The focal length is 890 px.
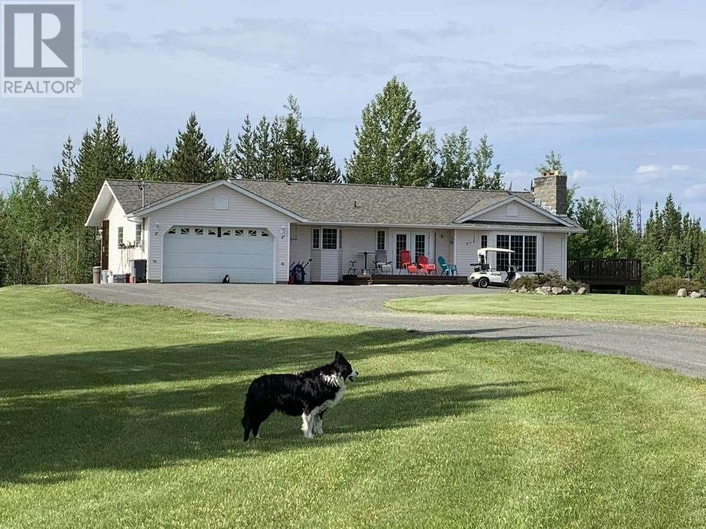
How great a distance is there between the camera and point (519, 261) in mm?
41156

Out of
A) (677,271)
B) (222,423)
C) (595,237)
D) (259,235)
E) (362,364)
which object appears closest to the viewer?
(222,423)

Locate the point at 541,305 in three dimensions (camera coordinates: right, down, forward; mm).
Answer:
(5282, 1153, 25016)

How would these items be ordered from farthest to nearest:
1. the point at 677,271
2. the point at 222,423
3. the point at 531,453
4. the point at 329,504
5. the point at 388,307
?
the point at 677,271, the point at 388,307, the point at 222,423, the point at 531,453, the point at 329,504

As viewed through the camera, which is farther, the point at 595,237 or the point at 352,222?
the point at 595,237

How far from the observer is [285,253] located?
36688 millimetres

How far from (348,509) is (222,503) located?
95cm

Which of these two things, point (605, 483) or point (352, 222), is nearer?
point (605, 483)

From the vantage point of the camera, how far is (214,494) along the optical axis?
6785 millimetres

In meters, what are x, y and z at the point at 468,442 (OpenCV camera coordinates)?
(1.09, 1.68, 8.41)

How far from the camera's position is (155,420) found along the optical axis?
9898mm

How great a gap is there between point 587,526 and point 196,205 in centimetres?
3081

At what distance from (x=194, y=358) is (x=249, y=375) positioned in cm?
267

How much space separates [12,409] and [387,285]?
84.3ft

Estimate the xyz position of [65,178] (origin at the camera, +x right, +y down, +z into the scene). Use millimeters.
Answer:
(-23365, -7001, 72438)

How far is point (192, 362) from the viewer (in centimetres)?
1498

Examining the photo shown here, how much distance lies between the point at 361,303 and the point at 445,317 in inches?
222

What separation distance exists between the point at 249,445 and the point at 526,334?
32.6 feet

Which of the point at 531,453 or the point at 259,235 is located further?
the point at 259,235

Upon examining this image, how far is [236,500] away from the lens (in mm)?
6605

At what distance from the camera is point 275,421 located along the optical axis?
388 inches

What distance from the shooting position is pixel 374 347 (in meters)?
16.1

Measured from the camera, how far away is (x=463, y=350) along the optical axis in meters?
15.1
